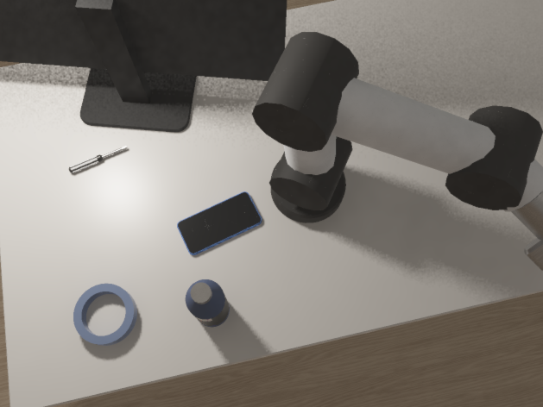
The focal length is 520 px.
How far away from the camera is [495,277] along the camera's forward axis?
929 millimetres

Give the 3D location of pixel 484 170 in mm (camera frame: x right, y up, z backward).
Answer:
(290, 45, -718)

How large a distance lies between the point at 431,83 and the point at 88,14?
26.07 inches

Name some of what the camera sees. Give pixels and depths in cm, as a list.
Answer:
- monitor (122,22): 83.9 cm
- bottle (207,303): 76.9 cm
- phone (218,223): 95.3 cm

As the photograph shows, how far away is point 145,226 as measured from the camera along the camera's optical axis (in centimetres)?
96.0

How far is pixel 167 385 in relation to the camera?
60.08 inches

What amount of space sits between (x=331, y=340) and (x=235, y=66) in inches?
20.17

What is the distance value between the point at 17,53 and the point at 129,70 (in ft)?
0.73

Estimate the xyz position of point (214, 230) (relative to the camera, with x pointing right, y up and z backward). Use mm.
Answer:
(-105, -50, -949)

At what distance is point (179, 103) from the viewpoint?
1.04 metres

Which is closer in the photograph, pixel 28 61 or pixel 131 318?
pixel 131 318

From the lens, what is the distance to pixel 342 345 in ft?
5.15

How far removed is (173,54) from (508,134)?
1.848ft

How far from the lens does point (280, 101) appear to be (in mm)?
633

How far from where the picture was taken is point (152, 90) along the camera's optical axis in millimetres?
1049

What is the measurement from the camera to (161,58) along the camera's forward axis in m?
0.94
